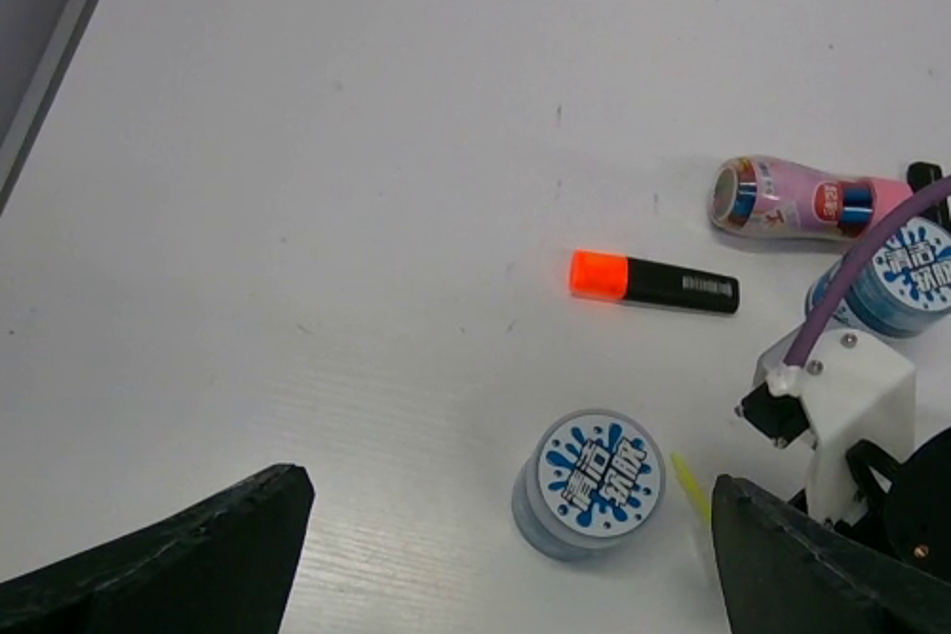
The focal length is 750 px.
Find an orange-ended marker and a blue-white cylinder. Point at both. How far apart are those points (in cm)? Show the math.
Orange-ended marker: at (619, 278), depth ≈ 44.0 cm
Blue-white cylinder: at (588, 488), depth ≈ 34.3 cm
Gap in the image plane ≈ 11.5 cm
Depth gap = 44.0 − 34.3 = 9.7 cm
Straight-line distance = √(gap in the image plane² + depth gap²) = √(11.5² + 9.7²) = 15.0 cm
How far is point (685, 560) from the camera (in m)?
0.41
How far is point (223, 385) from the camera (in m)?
0.40
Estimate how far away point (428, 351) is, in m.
0.42
